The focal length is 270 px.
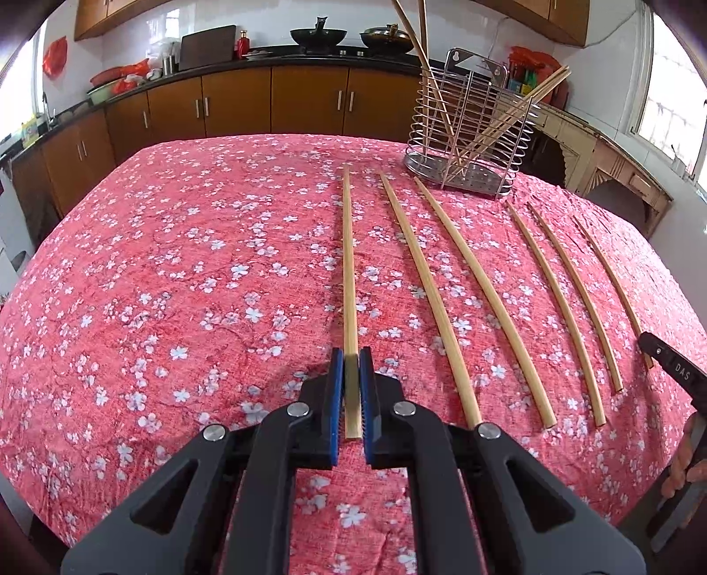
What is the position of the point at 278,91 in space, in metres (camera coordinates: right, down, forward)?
(-0.365, -0.956, 1.046)

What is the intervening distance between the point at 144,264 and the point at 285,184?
5.95 inches

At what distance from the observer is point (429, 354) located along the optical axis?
138 millimetres

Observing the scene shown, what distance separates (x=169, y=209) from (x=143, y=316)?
125 mm

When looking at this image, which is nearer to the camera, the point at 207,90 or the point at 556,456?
the point at 556,456

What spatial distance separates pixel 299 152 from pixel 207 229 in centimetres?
17.9

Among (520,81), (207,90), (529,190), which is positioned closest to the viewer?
(529,190)

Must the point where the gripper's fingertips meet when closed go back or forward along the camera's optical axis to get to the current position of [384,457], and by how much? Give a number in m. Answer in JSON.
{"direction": "back", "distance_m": 0.071}

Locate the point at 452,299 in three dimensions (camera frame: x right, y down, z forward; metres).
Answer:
(0.064, 0.007, 0.167)

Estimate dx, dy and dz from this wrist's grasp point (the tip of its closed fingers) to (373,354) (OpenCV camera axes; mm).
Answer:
(11, -1, 5)

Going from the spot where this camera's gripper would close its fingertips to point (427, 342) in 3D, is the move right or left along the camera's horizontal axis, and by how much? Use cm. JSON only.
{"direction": "right", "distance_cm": 4.1}

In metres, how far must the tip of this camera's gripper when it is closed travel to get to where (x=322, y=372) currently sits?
0.016

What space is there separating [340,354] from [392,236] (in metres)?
0.121

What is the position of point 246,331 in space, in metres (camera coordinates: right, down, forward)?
(-0.056, 0.023, 0.136)

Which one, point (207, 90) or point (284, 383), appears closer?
point (284, 383)

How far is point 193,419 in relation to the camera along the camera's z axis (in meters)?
0.098

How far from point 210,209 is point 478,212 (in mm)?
258

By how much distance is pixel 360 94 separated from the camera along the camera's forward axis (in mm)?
1090

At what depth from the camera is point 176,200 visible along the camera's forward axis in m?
0.216

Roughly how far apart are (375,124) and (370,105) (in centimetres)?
10.8

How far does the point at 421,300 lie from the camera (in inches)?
6.46

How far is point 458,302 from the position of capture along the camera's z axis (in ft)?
0.545

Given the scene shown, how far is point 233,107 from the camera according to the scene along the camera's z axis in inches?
42.16

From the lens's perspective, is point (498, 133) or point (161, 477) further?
point (498, 133)

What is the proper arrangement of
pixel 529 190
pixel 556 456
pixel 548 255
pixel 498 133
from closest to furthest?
1. pixel 556 456
2. pixel 548 255
3. pixel 498 133
4. pixel 529 190

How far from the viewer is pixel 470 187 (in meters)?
0.279

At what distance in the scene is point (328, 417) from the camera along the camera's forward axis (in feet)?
0.237
